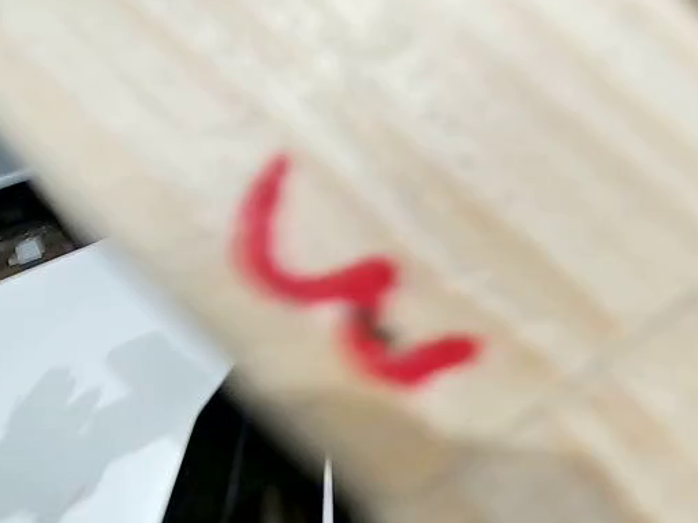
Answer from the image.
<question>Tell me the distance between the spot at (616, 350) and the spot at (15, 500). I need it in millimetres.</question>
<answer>318 mm.</answer>
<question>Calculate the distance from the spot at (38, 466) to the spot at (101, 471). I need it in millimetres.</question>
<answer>44 mm.</answer>
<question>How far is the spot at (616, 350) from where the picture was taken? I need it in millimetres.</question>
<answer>66 mm.</answer>
